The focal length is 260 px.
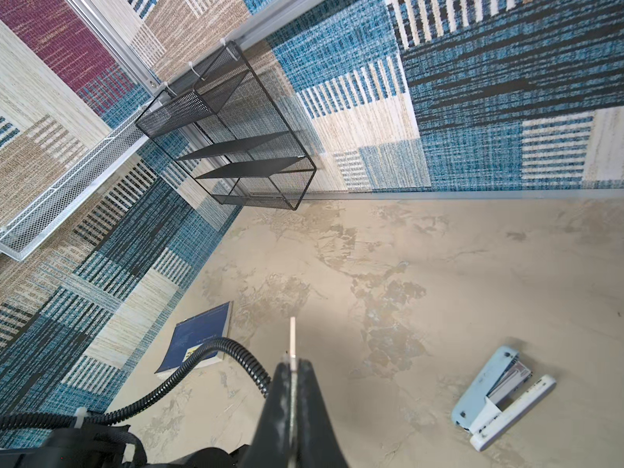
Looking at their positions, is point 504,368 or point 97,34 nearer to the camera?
point 504,368

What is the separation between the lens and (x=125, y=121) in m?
0.64

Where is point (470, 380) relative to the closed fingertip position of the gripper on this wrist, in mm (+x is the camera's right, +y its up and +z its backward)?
(201, -119, -246)

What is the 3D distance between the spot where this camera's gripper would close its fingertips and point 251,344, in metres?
0.48

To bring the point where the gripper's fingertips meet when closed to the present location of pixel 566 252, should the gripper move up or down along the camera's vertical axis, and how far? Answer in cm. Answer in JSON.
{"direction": "up", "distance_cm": 2.7}

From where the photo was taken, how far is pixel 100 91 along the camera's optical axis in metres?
0.62

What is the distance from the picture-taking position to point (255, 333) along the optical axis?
0.54 m

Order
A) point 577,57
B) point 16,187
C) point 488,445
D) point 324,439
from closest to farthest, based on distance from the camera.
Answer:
1. point 324,439
2. point 488,445
3. point 577,57
4. point 16,187

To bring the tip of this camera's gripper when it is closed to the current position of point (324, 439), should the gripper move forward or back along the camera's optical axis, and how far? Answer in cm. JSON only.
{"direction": "back", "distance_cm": 3.2}

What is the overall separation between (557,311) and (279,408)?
40.9cm

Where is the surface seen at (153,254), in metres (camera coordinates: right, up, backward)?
(-0.475, -0.056, -0.755)

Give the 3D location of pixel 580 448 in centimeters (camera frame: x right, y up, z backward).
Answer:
(25.5, -19.2, -27.3)

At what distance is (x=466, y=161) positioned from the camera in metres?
0.49

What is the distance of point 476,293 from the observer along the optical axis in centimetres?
39.5

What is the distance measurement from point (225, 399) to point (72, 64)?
78.6 centimetres

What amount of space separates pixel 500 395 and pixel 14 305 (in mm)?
902

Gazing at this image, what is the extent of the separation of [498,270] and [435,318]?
110 millimetres

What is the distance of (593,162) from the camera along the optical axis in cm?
40.3

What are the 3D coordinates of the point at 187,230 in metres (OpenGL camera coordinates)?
(-0.407, 0.010, -0.827)

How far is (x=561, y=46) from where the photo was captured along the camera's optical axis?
32.6 cm

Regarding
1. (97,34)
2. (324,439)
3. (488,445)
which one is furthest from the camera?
(97,34)

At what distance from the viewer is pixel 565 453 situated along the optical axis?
0.28 metres

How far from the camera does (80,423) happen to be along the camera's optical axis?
212mm

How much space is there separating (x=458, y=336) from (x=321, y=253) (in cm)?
29.0

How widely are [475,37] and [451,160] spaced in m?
0.19

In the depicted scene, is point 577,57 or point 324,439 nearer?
point 324,439

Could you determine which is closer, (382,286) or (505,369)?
(505,369)
